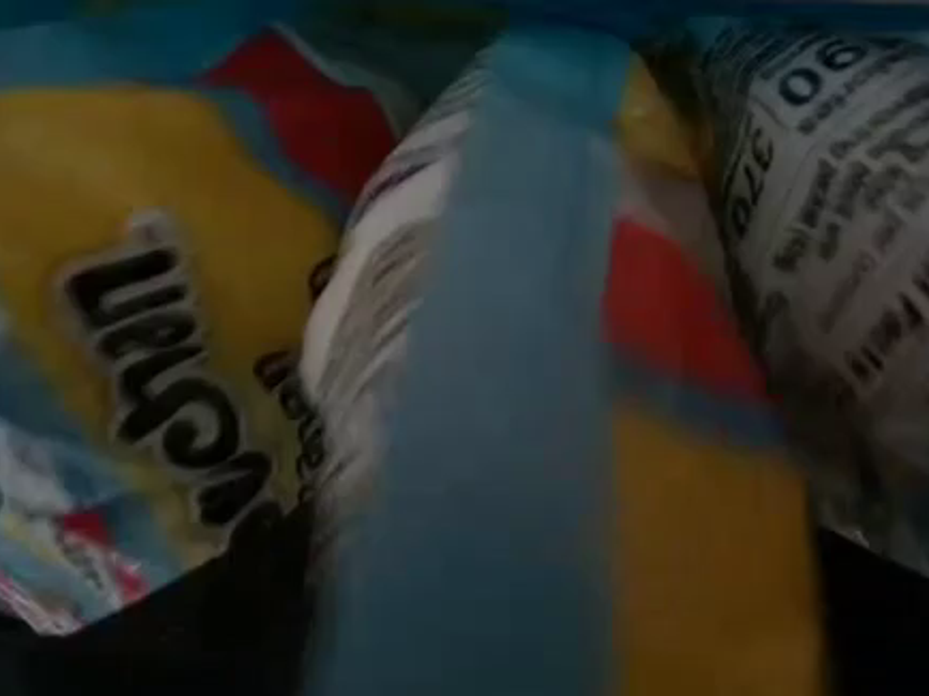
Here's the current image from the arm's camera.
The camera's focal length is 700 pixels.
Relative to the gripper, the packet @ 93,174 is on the left.
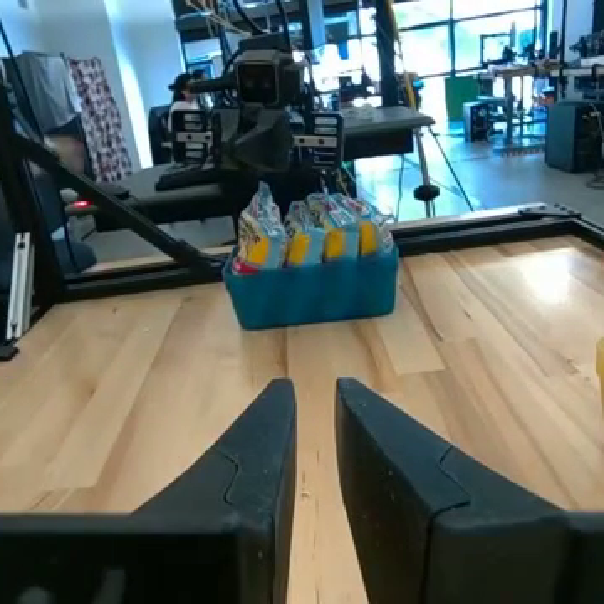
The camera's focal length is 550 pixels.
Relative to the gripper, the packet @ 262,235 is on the left.
